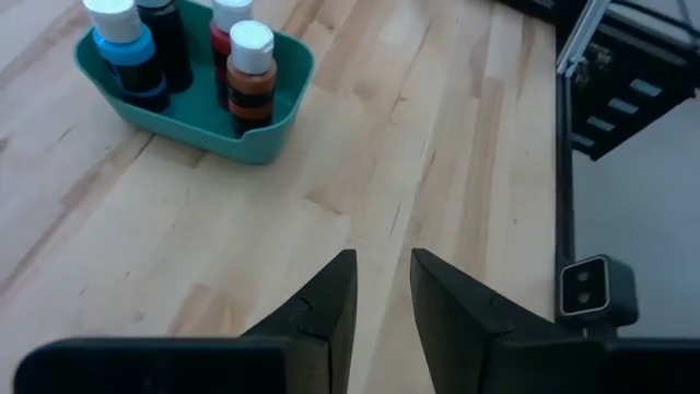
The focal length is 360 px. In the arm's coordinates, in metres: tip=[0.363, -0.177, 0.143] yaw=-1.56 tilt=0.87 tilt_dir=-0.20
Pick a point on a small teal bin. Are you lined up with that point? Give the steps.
Small teal bin: at (263, 138)
Where the gripper would land if it went straight down: (313, 333)
Gap right in the image ≈ -0.050 m
Gap up in the image ≈ 0.126 m
Image right, in the arm's axes = (cos(yaw), sin(yaw)) = (cos(-1.56), sin(-1.56)) = (0.011, -1.000)
Image up, in the arm's axes = (-sin(yaw), cos(yaw)) = (1.000, 0.011)
Move = gap right × image right + gap up × image up = -0.050 × (0.011, -1.000) + 0.126 × (1.000, 0.011) = (0.125, 0.051) m
Target = tip + move = (0.363, -0.177) + (0.125, 0.051) = (0.488, -0.126) m
Distance to move = √(0.125² + 0.051²) = 0.135 m
Lined up (within 0.02 m)? 0.135 ≥ 0.02, so no
